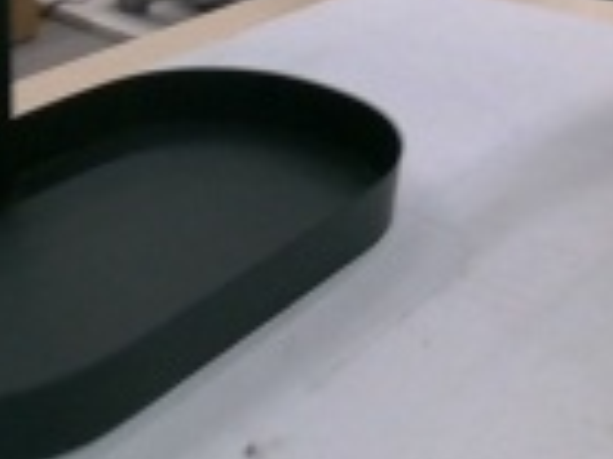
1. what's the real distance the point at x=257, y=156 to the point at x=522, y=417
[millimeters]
Around 196 mm
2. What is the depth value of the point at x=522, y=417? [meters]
Around 0.324 m
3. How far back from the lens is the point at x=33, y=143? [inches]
Around 16.9 in
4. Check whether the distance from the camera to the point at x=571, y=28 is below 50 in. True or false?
True
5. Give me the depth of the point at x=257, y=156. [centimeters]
Around 47.0 cm
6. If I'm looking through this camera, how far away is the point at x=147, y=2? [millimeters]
Around 2628 mm
